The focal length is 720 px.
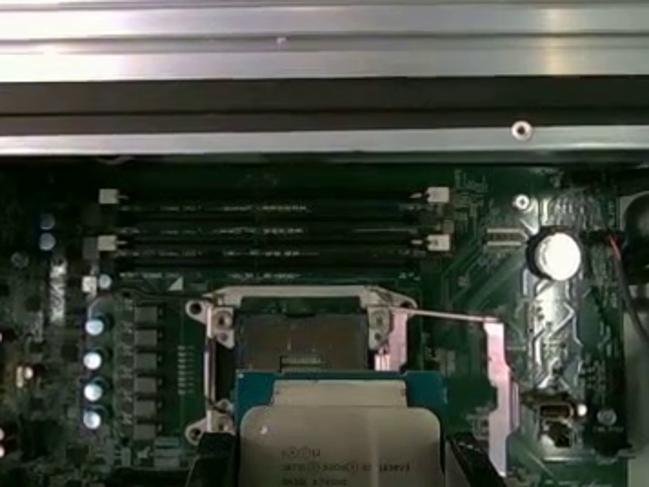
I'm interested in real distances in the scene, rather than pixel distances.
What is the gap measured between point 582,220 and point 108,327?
8.58 inches

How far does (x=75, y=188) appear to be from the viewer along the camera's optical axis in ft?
1.065

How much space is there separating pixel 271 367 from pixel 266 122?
17.0 centimetres

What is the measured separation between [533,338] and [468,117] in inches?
7.04

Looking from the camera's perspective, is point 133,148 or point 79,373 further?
point 79,373

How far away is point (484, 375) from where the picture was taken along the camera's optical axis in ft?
1.077

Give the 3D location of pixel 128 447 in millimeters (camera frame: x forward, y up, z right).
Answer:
(327, -91, -88)

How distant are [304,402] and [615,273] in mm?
217

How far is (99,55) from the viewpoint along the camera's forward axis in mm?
347

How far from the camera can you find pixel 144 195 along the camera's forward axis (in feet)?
1.061

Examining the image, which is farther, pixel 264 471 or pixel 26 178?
pixel 26 178

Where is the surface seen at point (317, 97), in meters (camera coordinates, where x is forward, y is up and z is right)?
(0.174, 0.036, -0.002)

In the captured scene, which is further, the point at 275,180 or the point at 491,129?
the point at 275,180

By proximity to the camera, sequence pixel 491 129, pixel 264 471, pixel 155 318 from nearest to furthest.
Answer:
1. pixel 264 471
2. pixel 491 129
3. pixel 155 318

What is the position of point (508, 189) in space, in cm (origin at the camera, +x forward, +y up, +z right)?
(32.8, 2.5, 8.2)

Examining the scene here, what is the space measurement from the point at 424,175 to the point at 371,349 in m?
0.081

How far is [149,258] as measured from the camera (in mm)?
324

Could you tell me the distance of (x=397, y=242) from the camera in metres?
0.324

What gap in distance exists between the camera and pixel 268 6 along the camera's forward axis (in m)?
0.348

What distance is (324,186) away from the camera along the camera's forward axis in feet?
1.067

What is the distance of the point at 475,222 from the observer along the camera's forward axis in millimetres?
328

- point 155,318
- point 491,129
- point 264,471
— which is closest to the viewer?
point 264,471

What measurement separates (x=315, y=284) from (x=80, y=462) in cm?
13.2
